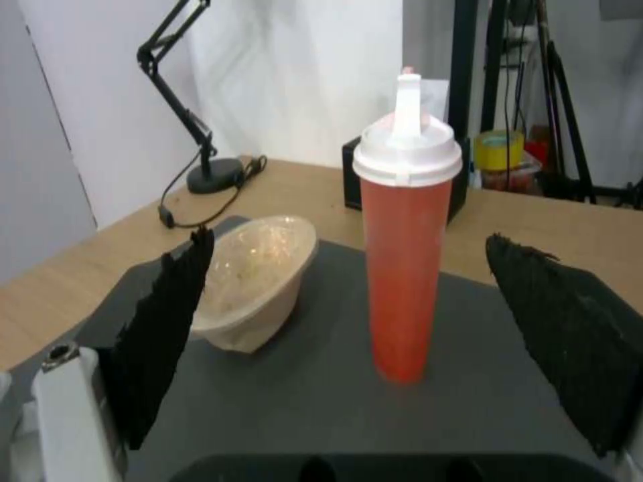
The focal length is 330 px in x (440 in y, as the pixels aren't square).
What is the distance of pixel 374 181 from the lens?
0.250 meters

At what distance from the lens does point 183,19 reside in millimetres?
1008

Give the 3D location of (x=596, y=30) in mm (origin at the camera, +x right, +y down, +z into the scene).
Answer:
(1903, -1101, 2245)

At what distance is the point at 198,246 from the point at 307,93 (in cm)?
79.1

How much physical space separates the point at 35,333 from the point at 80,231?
72.8 cm

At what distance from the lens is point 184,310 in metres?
0.095

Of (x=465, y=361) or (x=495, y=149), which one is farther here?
(x=495, y=149)

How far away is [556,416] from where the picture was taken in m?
0.293

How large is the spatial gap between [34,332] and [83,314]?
59mm

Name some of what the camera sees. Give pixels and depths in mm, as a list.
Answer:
- cup (404,269): 270 mm

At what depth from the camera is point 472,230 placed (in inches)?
21.29

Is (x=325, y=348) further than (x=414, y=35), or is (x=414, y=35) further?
(x=414, y=35)

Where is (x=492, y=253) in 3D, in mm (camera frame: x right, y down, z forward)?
(63, 3, 121)

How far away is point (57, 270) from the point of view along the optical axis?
0.575 metres

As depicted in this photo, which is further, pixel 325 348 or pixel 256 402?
pixel 325 348

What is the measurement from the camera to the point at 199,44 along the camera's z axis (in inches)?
39.78

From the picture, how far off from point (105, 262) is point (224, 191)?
29.0 centimetres

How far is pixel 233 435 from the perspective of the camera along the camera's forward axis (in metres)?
0.309
